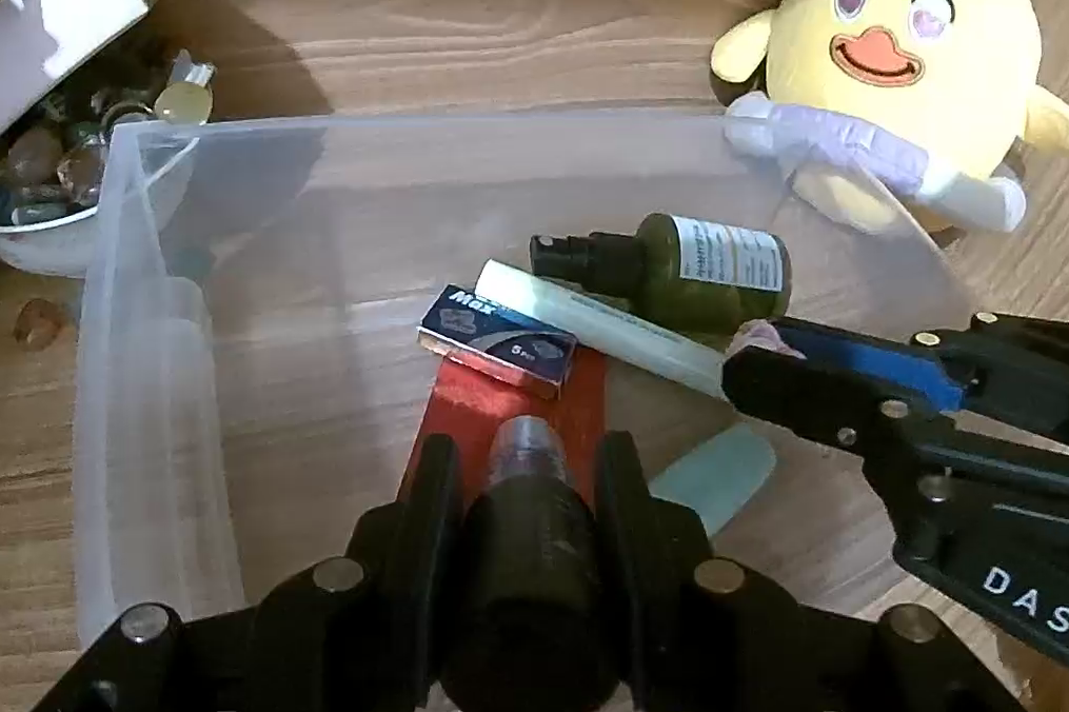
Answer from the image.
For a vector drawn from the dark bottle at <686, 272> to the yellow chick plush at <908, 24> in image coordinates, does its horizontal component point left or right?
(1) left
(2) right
2

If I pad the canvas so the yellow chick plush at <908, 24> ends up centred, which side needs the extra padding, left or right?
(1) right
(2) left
1

